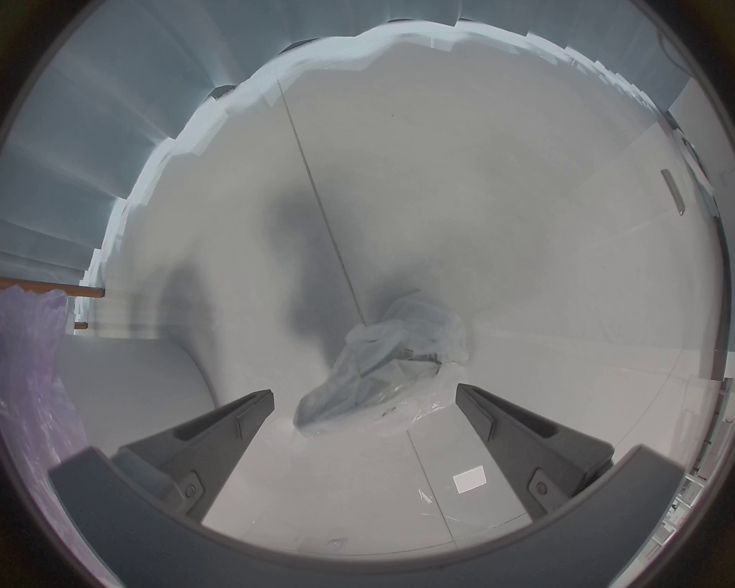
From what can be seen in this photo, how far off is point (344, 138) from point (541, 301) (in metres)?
0.261

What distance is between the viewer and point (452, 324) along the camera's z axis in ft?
0.477

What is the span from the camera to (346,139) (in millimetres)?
187

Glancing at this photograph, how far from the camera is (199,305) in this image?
0.197 metres

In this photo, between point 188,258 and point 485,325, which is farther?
point 188,258

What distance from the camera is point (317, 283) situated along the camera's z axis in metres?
0.177

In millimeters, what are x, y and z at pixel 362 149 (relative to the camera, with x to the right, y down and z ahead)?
(-5, -154, 182)

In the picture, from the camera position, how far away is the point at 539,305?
0.463ft

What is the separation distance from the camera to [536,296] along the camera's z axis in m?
0.142

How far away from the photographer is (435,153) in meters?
0.169

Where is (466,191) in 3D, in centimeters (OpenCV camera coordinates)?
(9.3, -9.6, 16.1)

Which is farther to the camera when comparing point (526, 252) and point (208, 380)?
point (208, 380)

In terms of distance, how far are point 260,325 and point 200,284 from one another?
0.109 metres

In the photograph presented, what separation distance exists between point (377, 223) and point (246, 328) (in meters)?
0.167

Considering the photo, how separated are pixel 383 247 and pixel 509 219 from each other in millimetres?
121

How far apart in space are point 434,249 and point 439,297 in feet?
0.134

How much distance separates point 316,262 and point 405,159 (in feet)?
0.447

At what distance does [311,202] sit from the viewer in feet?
0.611

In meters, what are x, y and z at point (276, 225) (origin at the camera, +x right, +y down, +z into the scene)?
(-0.094, -0.073, 0.190)

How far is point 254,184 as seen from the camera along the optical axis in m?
0.202

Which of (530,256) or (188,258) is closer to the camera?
(530,256)
